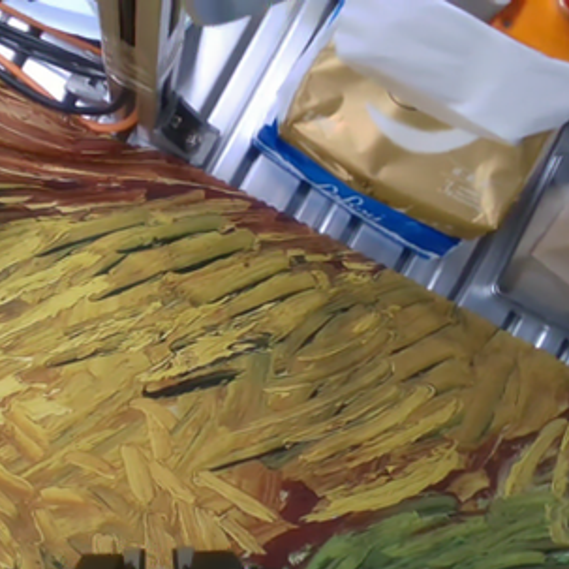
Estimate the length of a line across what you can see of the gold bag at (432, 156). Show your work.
Physical size: about 13.4 cm
Endpoints: (293, 101), (520, 192)
Size in pixels = sqrt((520 - 293)^2 + (192 - 101)^2) = 245 px
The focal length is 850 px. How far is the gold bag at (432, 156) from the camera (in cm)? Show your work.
Distance = focal length * physical size / size in pixels = 850 * 13.4 / 245 = 46.5 cm
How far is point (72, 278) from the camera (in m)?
0.538
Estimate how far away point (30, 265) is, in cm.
53.6
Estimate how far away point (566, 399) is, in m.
0.552
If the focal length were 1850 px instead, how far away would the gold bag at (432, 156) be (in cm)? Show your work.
Distance = focal length * physical size / size in pixels = 1850 * 13.4 / 245 = 101.2 cm
